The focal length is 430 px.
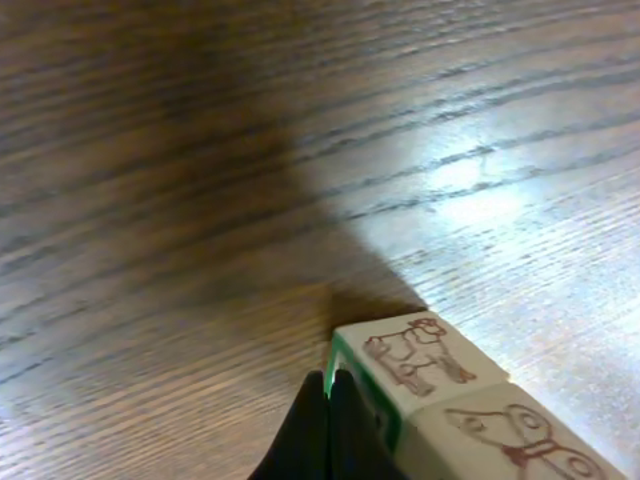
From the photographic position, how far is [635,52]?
107 mm

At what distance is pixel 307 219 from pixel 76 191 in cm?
4.2

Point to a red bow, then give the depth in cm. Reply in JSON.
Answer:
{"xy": [519, 440], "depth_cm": 7.6}

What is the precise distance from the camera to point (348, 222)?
95 millimetres

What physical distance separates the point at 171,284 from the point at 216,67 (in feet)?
0.135

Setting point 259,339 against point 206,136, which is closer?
point 206,136

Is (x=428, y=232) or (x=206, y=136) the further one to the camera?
(x=428, y=232)

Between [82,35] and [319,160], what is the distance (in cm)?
4.4

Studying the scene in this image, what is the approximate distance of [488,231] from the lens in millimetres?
113

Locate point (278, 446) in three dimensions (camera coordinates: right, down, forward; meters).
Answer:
(-0.006, 0.031, 0.064)

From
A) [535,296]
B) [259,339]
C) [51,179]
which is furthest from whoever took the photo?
[535,296]

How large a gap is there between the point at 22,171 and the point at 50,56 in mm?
18

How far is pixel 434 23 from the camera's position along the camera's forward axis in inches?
3.27

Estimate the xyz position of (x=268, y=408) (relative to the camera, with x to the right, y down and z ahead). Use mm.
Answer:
(-13, 43, 109)

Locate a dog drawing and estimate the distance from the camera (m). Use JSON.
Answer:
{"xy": [419, 354], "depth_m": 0.097}

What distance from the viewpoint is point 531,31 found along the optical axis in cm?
9.2

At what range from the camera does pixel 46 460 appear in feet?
0.298

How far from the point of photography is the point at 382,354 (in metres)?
0.096

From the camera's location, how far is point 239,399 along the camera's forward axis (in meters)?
0.104
